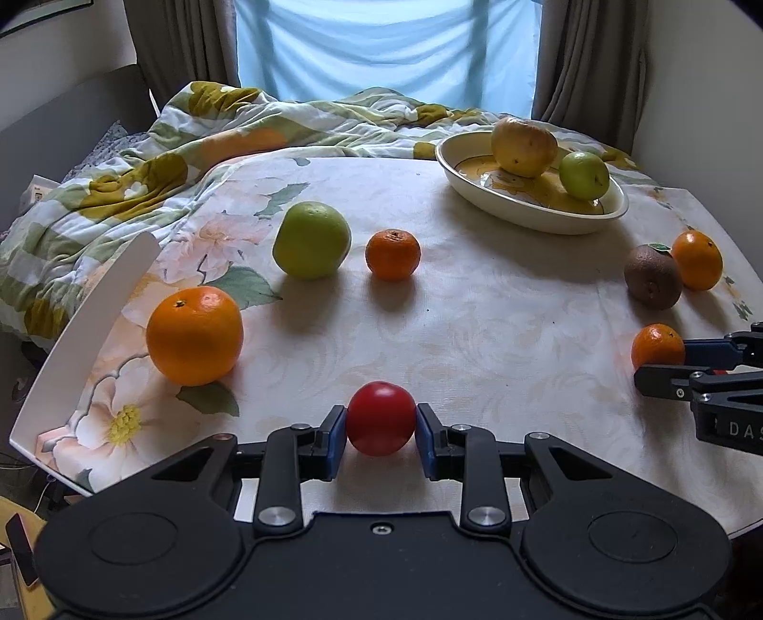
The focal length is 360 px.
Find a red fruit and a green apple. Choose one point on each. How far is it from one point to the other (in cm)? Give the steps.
Red fruit: at (380, 412), depth ≈ 13.4 cm
Green apple: at (584, 175), depth ≈ 27.3 cm
Gap in the image plane ≈ 26.3 cm
Depth gap = 27.3 - 13.4 = 13.9 cm
Straight-line distance = √(gap in the image plane² + depth gap²) = √(26.3² + 13.9²) = 29.7 cm
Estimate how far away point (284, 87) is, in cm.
125.8
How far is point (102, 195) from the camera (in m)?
0.632
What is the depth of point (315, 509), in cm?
13.8
